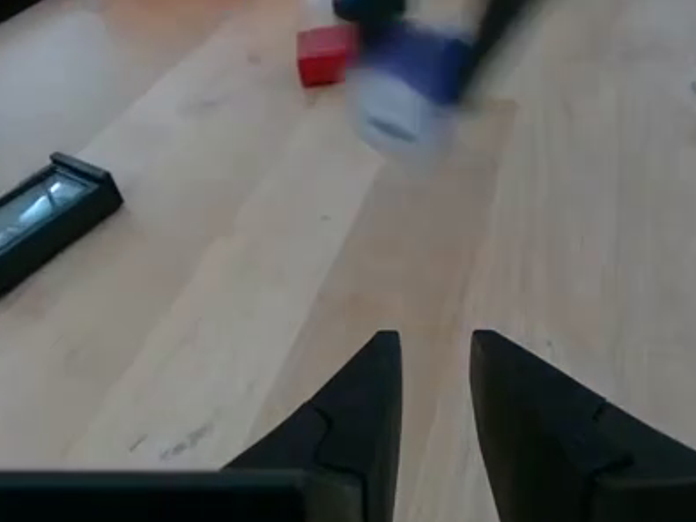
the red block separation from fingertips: 0.220 m
